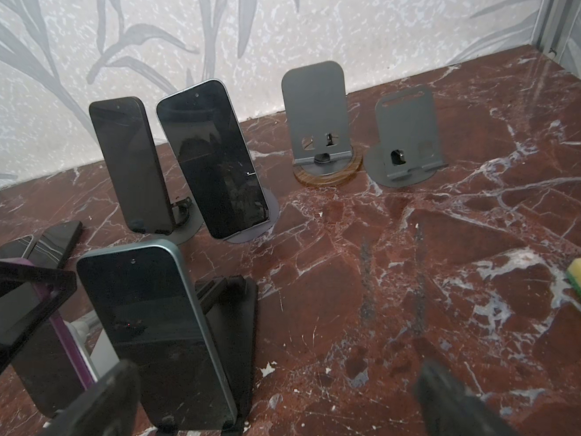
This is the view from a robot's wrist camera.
- What's the depth of the black stand at (x=233, y=326) in this frame in centimeters? Format: JSON
- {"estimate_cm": 28.4}
- What is the depth value of the surface at (x=5, y=159) in centimeters? Format: JSON
- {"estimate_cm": 61.0}
- Find the depth of the surface at (x=7, y=192). In centimeters, please. Format: JSON
- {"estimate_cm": 59.5}
- How much farther from the camera is the surface at (x=332, y=339) than the surface at (x=157, y=409) in centimeters? Format: JSON
- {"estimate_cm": 4.2}
- From the camera's viewpoint, is the surface at (x=80, y=347) closer in than the surface at (x=106, y=200)? Format: JSON
- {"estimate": true}
